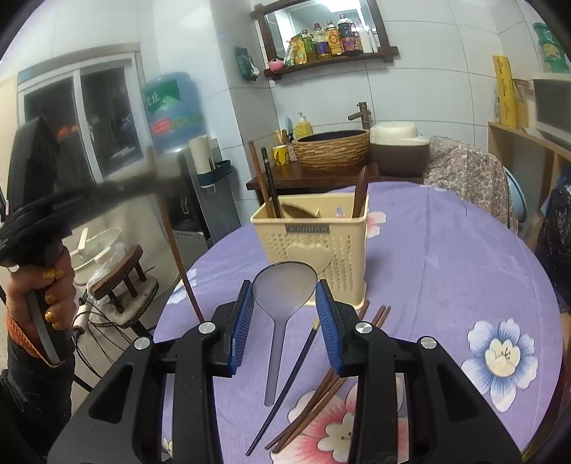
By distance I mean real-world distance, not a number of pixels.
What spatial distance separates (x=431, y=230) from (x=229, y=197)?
3.377ft

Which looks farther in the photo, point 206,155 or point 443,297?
point 206,155

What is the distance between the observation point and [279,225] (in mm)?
267

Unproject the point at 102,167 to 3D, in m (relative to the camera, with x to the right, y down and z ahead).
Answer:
(-0.950, -0.331, 0.828)

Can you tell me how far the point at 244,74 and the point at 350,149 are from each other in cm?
67.2

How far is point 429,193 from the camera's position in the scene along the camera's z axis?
20.56 inches

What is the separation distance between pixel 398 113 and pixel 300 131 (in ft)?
1.891

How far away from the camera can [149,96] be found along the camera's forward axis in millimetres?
769

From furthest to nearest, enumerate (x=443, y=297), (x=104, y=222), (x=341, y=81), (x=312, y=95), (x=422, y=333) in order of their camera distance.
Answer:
(x=312, y=95)
(x=341, y=81)
(x=104, y=222)
(x=443, y=297)
(x=422, y=333)

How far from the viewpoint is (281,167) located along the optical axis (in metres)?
1.197

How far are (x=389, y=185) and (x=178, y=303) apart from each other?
624 millimetres

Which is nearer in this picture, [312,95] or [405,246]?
[405,246]

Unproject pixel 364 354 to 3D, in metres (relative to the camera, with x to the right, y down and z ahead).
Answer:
(0.027, 0.042, 0.065)

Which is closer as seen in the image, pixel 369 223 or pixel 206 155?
pixel 369 223

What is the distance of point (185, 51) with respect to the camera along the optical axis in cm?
81.2

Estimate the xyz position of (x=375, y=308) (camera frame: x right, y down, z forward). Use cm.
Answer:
(13.2, 11.3, 29.5)

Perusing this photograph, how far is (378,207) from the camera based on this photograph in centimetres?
54.2

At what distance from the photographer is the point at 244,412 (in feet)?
0.645

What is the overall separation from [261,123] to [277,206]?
1.001m

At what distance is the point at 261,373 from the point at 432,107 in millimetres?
1316

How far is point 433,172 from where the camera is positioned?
0.689m

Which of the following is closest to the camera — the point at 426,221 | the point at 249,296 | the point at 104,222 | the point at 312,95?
the point at 249,296

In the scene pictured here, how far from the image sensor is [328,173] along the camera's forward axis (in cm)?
89.1
